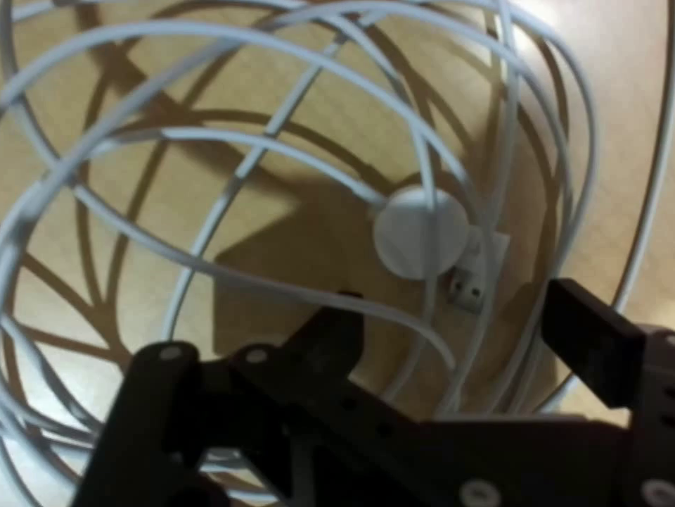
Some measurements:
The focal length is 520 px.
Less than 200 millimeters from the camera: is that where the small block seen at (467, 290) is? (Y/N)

Y

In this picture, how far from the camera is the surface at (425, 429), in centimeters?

about 8.6 centimeters

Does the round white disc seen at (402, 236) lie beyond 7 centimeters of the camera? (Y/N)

Y

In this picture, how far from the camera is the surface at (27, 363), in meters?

about 0.154 meters

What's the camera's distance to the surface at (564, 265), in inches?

about 6.7 inches

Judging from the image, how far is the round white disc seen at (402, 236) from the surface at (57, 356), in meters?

about 0.108 meters

